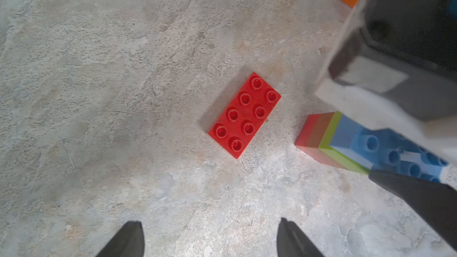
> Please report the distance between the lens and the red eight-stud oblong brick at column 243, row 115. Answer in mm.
192 mm
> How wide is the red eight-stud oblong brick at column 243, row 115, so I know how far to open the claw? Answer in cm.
3.1 cm
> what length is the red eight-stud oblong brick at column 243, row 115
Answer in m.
0.062 m
